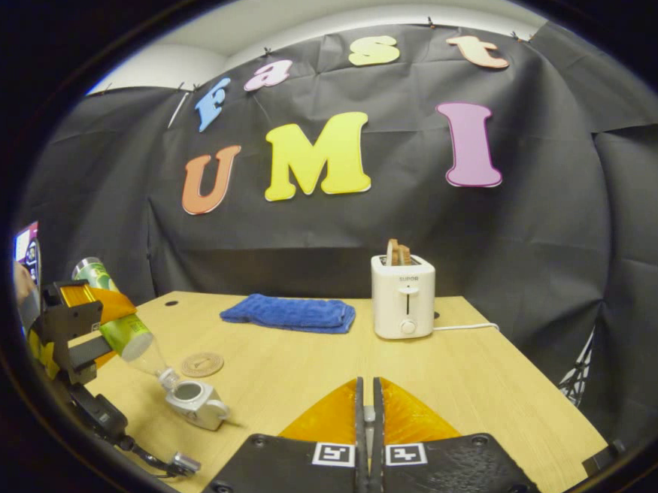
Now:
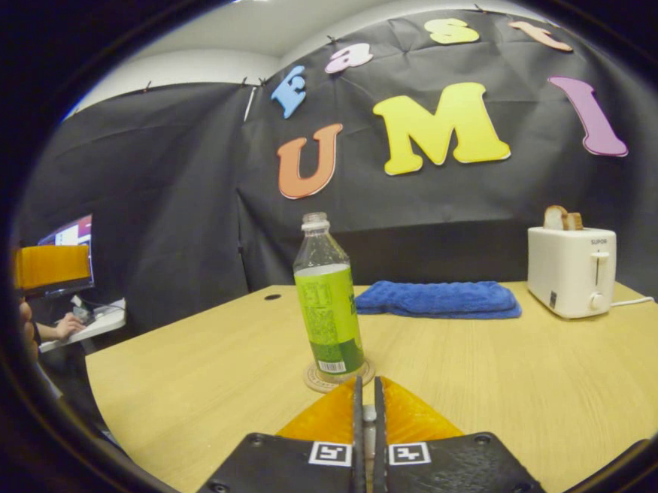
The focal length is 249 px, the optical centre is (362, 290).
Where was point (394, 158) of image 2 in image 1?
[273, 186]
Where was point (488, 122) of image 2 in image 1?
[358, 154]
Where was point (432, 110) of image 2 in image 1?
[312, 141]
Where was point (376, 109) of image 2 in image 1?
[268, 136]
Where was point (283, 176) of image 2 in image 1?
[186, 191]
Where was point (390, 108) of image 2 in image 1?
[279, 136]
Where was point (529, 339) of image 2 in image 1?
[344, 354]
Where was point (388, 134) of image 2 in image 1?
[272, 161]
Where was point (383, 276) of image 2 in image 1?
[262, 288]
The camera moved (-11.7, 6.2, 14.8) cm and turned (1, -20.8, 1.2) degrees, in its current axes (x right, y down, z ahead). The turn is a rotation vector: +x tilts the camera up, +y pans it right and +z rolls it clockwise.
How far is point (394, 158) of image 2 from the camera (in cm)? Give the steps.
Same point in image 1: (273, 186)
Lens distortion: too large to triangulate
Depth ≈ 61.9 cm
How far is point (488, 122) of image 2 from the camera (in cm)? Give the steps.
Same point in image 1: (358, 154)
Lens distortion: too large to triangulate
Depth ≈ 43.2 cm
